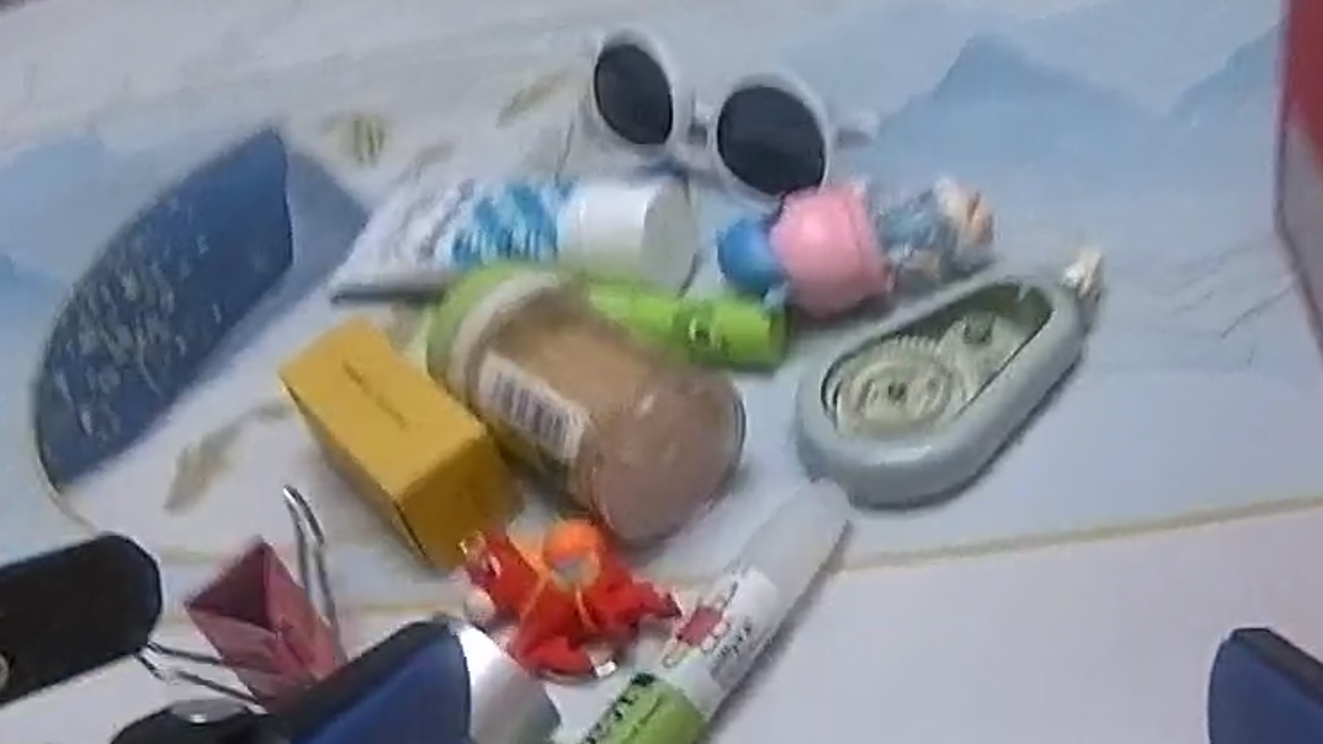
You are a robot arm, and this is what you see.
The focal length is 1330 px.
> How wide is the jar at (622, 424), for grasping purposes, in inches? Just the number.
1.6
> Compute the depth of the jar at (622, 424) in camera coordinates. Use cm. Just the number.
30.4
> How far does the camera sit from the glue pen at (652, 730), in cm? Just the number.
26.8
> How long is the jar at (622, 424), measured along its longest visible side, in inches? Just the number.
3.4
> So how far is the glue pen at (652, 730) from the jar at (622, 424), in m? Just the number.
0.073
